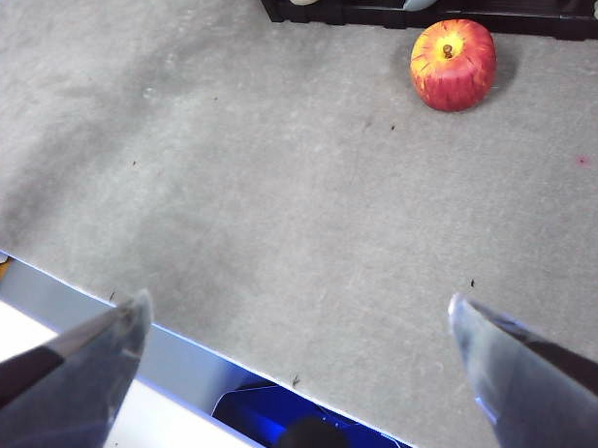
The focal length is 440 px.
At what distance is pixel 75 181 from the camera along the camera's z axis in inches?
21.19

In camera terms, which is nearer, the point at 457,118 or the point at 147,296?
the point at 457,118

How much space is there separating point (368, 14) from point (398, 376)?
14.32 inches

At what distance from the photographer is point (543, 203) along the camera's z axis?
0.346 m

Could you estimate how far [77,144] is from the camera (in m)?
0.563

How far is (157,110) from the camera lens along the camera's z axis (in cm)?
53.8

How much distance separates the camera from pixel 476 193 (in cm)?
36.7

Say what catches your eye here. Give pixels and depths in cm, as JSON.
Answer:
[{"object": "apple", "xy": [452, 51], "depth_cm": 35.6}]

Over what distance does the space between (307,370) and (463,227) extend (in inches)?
6.86

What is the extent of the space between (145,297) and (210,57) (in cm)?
30.1

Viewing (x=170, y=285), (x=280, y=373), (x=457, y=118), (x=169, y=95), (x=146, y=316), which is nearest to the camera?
(x=146, y=316)

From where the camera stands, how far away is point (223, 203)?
0.450 m

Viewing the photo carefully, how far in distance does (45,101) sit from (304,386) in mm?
544

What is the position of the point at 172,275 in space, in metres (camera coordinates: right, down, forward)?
(-0.127, 0.051, 0.439)

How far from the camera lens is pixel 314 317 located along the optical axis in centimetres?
37.5

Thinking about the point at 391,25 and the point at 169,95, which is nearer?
the point at 391,25

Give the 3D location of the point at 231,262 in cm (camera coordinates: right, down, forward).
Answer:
(-6.5, 3.7, 42.1)

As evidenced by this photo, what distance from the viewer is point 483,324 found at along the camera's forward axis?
4.48 inches
